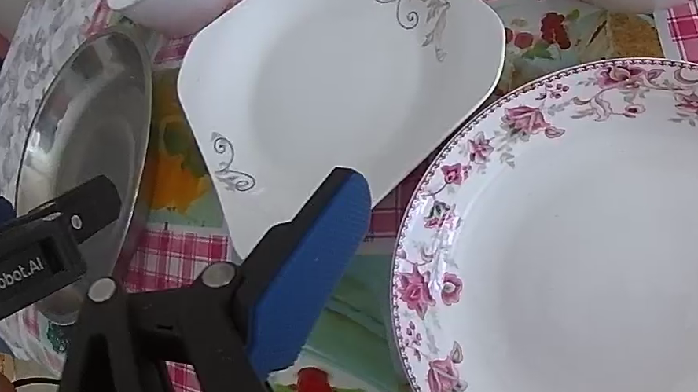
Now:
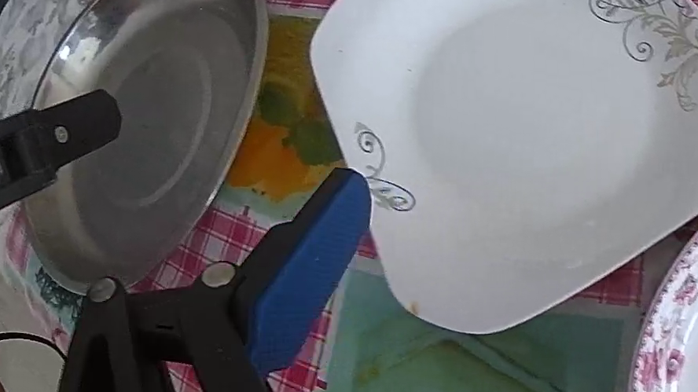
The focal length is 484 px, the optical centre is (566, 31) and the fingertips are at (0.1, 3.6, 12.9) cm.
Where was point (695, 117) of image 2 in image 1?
[445, 65]
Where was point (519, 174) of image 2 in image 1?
[325, 143]
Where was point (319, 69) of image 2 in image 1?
[183, 101]
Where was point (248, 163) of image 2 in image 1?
[162, 189]
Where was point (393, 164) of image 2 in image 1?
[239, 157]
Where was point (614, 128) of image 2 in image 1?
[390, 90]
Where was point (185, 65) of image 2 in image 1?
[117, 130]
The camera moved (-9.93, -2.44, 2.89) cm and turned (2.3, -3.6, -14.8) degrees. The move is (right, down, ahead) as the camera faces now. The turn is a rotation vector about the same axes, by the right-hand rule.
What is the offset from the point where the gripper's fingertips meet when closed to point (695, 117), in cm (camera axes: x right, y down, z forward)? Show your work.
Same point in image 1: (445, 65)
Lens distortion: small
Corrected for the turn = (445, 65) rotated by (-2.3, 3.6, 14.8) degrees = (469, 56)
Shift in x = 469 - 695 = -226 px
Pixels from centre = 469 - 566 = -97 px
Depth = (focal length * move right - pixels from centre * move ahead) / shift = (484 * (-9.93) - (-97) * 2.89) / (-226) = (-4806.12 - (-280.33)) / (-226) = -4525.79 / (-226) = 20.0 cm
Right of the camera: about 5.5 cm
Down from the camera: about 3.7 cm
Offset = (right, down, depth) - fingertips = (5.5, 3.7, 20.0) - (0.1, 3.6, 12.9) = (5.4, 0.1, 7.1) cm
Would closing now pinch that exact spot? no
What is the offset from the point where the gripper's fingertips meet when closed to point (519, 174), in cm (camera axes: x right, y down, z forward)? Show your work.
Same point in image 1: (325, 143)
Lens distortion: too large to triangulate
Estimated depth: about 19.2 cm
Right of the camera: about -1.9 cm
Down from the camera: about 5.9 cm
Offset = (right, down, depth) - fingertips = (-1.9, 5.9, 19.2) - (0.1, 3.6, 12.9) = (-2.0, 2.3, 6.3) cm
Would closing now pinch that exact spot? no
